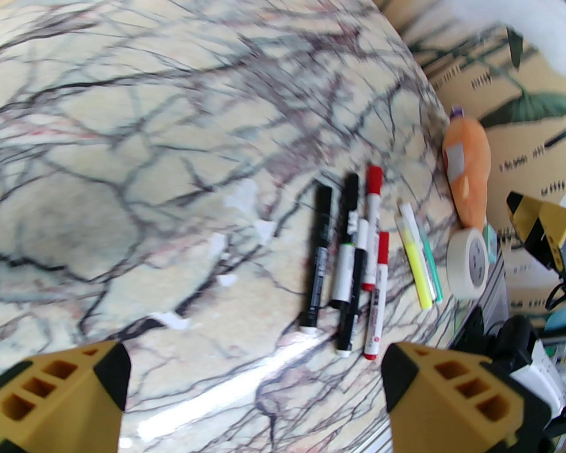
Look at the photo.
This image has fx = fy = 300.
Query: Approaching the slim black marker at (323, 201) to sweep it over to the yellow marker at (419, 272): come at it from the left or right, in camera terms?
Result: left
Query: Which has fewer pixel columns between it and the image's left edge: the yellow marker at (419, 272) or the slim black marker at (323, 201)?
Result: the slim black marker
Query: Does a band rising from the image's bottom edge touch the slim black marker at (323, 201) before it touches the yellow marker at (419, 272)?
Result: no
